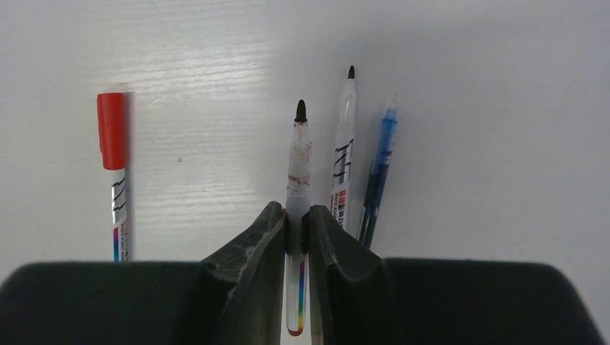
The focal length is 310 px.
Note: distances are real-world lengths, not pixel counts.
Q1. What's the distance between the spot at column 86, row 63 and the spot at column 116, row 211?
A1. That's roughly 0.082 m.

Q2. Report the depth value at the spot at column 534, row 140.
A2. It's roughly 0.185 m from the lens.

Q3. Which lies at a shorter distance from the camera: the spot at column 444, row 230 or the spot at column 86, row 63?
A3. The spot at column 86, row 63 is nearer.

